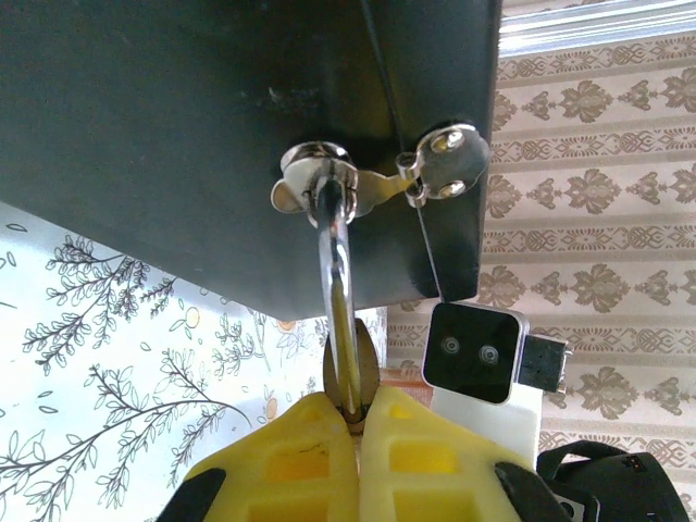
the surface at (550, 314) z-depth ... 600 millimetres
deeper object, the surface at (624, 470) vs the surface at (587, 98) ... the surface at (587, 98)
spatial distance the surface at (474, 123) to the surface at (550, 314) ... 604 millimetres
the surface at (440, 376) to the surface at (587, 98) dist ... 618 millimetres
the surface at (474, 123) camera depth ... 66 millimetres
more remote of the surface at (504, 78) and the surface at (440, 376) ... the surface at (504, 78)
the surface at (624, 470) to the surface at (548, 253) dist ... 429 millimetres
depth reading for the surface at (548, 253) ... 614 millimetres
